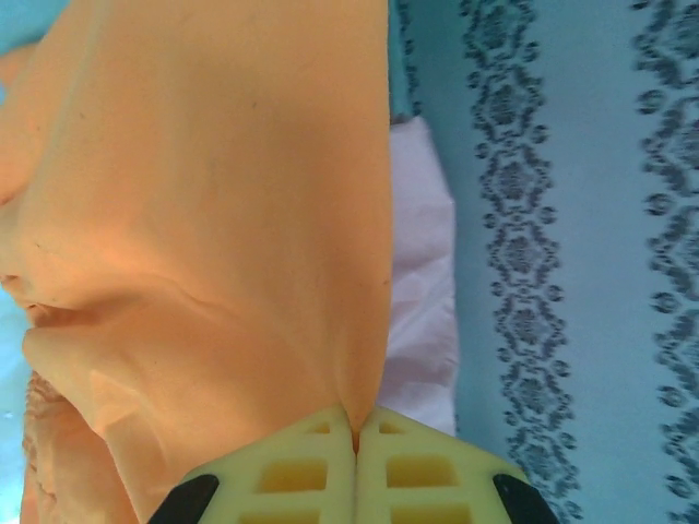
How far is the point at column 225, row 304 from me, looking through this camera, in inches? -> 6.7
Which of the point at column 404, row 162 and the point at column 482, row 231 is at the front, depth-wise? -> point at column 404, row 162
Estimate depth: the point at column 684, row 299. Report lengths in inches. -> 9.6
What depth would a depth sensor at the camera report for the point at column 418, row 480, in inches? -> 2.8
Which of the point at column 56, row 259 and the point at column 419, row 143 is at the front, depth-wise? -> point at column 56, row 259
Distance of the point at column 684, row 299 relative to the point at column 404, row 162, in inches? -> 7.3
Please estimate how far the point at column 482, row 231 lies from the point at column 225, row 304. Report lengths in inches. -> 10.4
